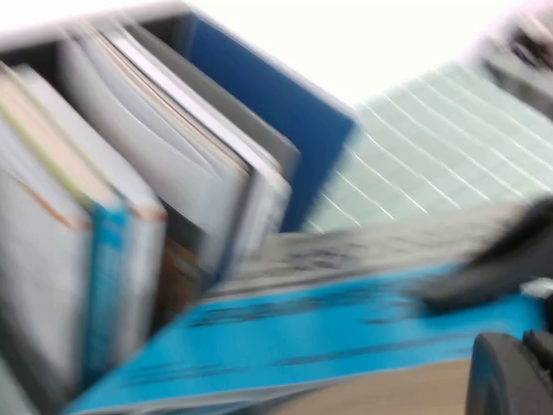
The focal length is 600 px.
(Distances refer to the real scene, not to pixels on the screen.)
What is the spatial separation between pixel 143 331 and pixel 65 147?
169 mm

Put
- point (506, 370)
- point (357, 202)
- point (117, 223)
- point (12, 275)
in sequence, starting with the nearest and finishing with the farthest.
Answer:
point (506, 370) < point (117, 223) < point (12, 275) < point (357, 202)

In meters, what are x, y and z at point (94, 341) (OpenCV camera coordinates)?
(-0.141, 0.104, 0.473)

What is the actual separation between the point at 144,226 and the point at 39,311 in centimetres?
14.1

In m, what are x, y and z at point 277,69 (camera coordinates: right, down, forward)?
(0.001, -0.119, 0.523)

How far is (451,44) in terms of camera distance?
42.98 inches

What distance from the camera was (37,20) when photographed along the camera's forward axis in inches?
20.67

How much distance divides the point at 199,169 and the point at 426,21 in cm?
70.5

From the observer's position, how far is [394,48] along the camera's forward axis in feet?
3.20

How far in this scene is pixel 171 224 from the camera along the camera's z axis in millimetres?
449

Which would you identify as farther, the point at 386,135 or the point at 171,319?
the point at 386,135

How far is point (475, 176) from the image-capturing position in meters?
0.92

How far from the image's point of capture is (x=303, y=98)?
51.1 centimetres

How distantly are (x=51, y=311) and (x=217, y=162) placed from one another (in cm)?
17.8

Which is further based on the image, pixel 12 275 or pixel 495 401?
pixel 12 275

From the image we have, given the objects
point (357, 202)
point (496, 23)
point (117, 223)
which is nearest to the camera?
point (117, 223)

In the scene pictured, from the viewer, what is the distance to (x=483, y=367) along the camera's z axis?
4.17 inches

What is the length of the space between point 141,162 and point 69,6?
18.6 centimetres

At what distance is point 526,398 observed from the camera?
0.285 ft

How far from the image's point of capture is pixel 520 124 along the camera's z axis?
1033 mm

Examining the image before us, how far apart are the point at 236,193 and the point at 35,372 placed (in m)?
0.26

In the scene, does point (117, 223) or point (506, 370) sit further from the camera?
point (117, 223)

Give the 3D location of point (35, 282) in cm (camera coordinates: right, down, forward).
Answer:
(-18.1, 5.6, 46.1)
